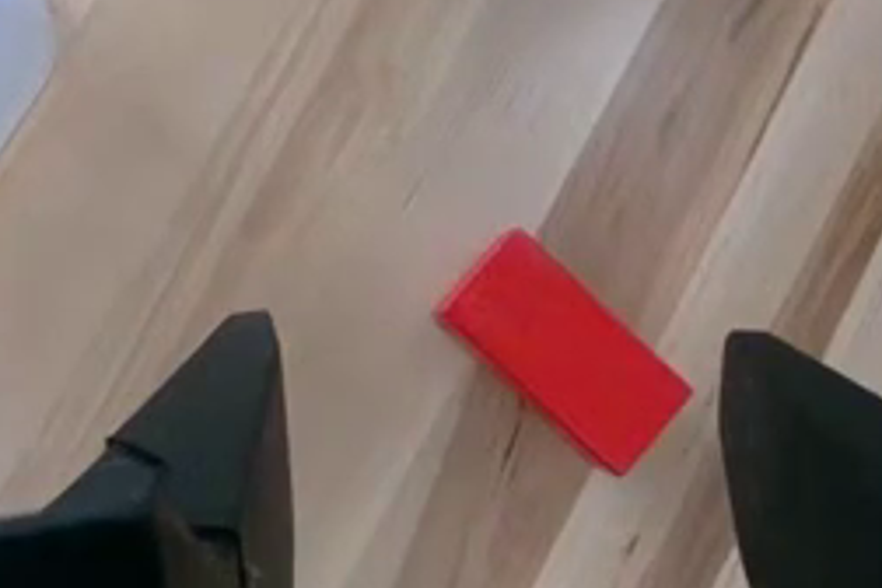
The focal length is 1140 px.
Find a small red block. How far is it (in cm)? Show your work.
Location: (561, 355)
Edge pixels: (471, 266), (655, 437)
Size in the image = sqrt((655 - 471)^2 + (437 - 266)^2) = 251 px
Physical size ≈ 6.3 cm
Distance from the camera = focal length * physical size / size in the image = 1140 * 6.3 / 251 = 28.6 cm
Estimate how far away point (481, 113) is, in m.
0.314
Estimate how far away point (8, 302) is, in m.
0.291
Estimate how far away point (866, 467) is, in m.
0.076
